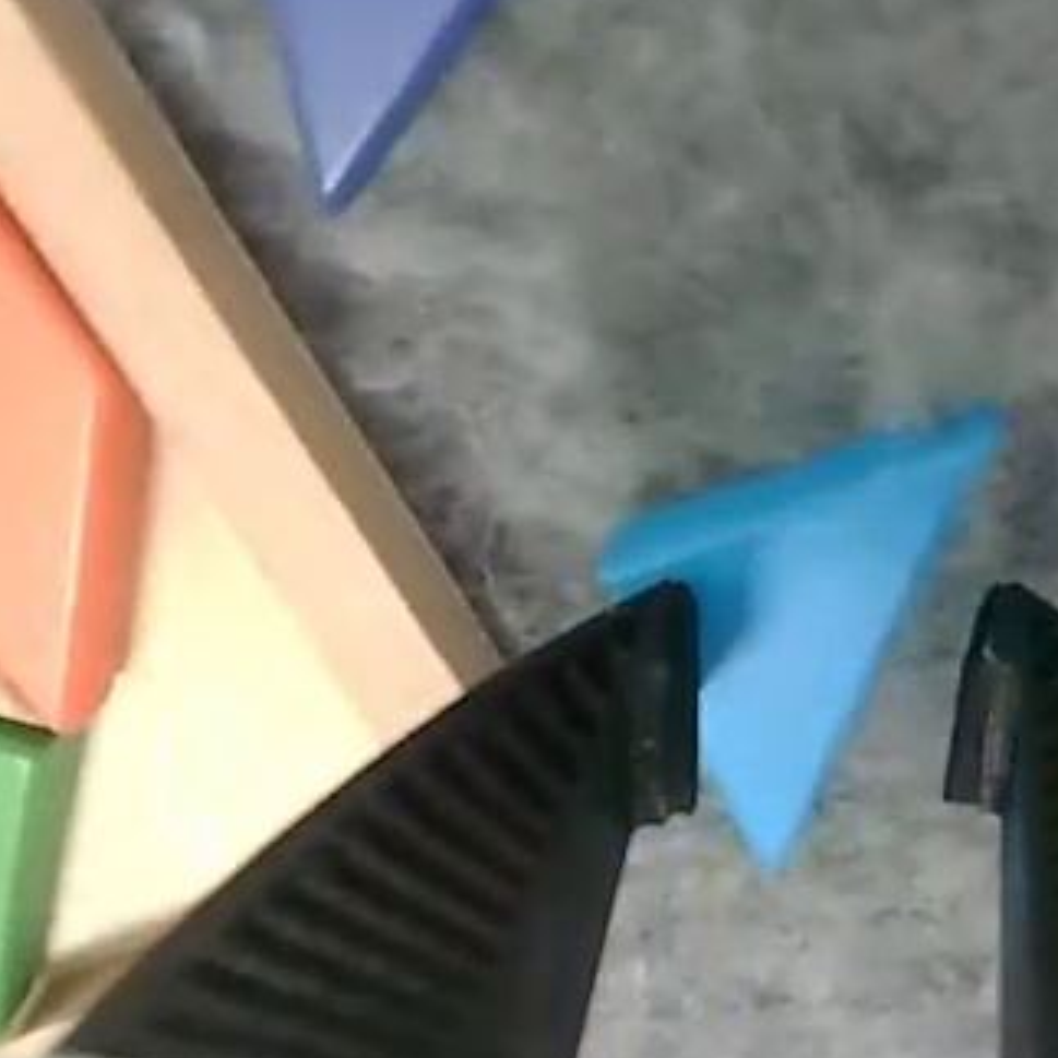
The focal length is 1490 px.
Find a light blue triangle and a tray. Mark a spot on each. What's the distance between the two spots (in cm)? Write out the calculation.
Light blue triangle: at (791, 610), depth ≈ 12.3 cm
Tray: at (40, 103), depth ≈ 10.9 cm
Difference in the image plane ≈ 6.8 cm
Depth difference = 12.3 - 10.9 = 1.4 cm
Distance = √(difference in the image plane² + depth difference²) = √(6.8² + 1.4²) = 6.9 cm
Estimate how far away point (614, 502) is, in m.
0.13
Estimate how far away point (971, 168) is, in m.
0.12
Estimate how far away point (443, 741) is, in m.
0.10
